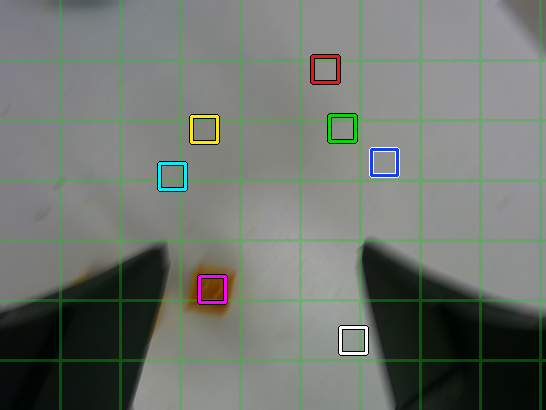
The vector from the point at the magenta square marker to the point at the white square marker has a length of 13.8cm.
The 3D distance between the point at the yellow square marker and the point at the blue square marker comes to 17.6cm.
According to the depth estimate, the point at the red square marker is 33.1cm from the camera.
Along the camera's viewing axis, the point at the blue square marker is 33.2cm out.
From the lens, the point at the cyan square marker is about 28.5cm away.
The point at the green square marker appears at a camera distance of 32.7cm.
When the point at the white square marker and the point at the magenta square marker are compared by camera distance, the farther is the point at the white square marker.
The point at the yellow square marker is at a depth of 29.6cm.
